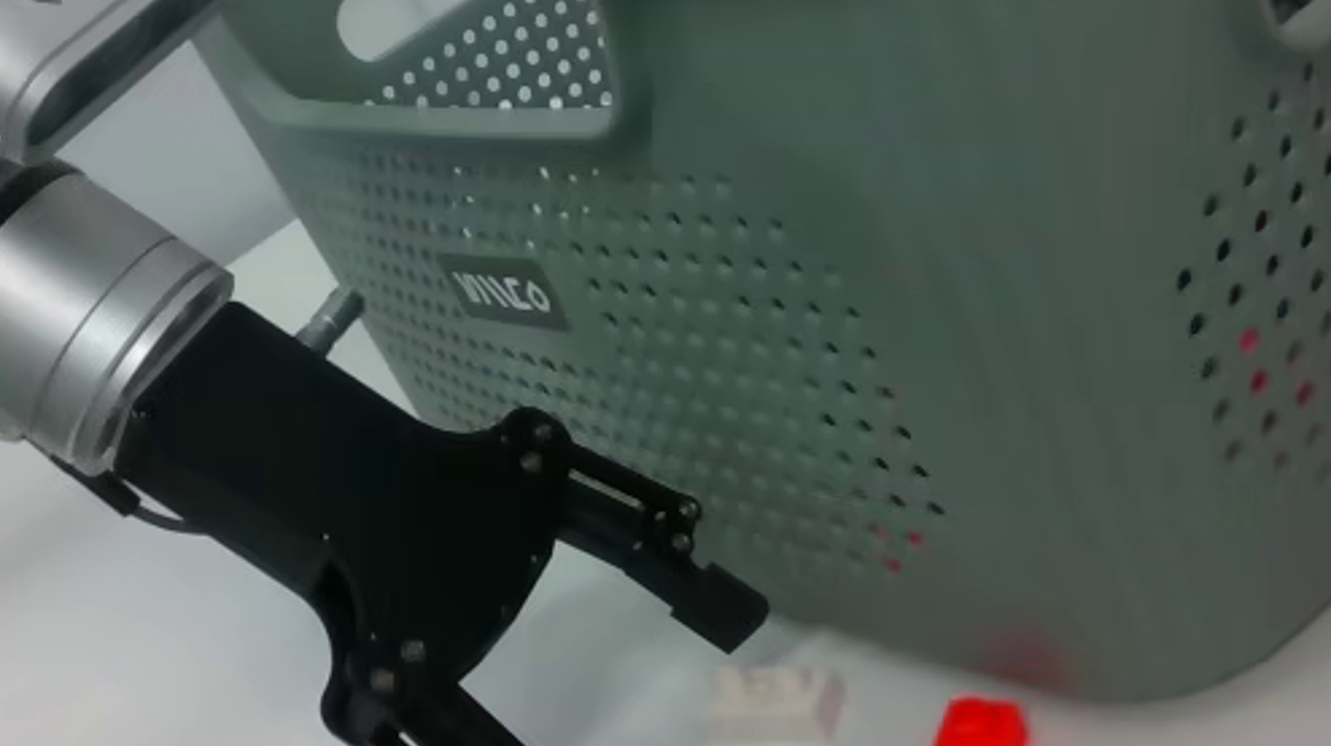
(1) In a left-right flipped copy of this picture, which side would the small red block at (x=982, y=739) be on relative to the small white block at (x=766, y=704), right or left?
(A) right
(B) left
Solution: (B) left
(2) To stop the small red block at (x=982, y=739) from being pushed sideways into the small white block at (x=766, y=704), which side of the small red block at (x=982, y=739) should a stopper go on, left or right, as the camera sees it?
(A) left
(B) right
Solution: (A) left
